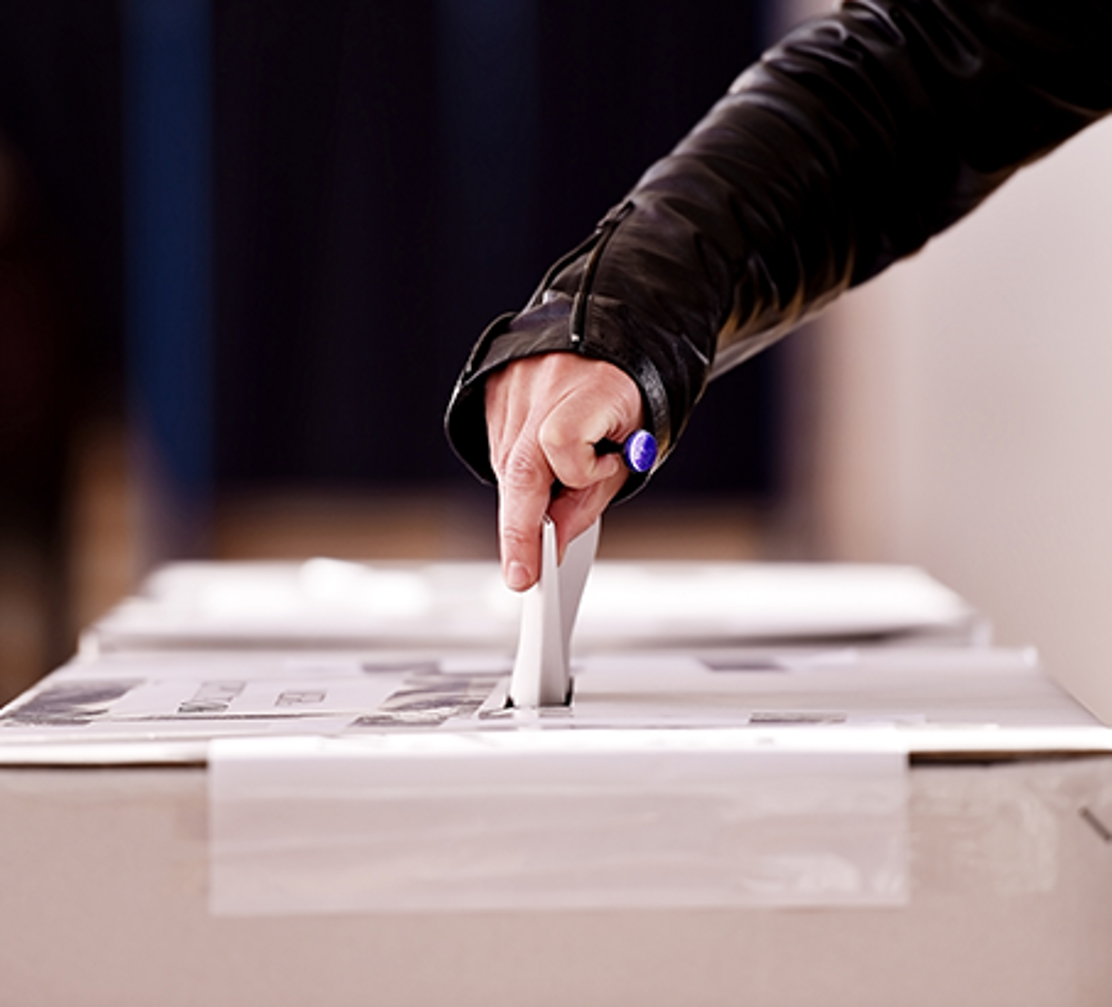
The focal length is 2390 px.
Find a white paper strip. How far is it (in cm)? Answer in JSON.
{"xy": [558, 824], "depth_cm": 93.2}
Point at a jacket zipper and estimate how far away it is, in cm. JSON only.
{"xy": [595, 268], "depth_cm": 110.0}
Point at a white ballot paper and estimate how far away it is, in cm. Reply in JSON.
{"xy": [551, 622], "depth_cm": 106.5}
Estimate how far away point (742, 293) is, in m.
1.203
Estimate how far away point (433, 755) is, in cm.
93.4
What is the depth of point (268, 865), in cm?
93.2
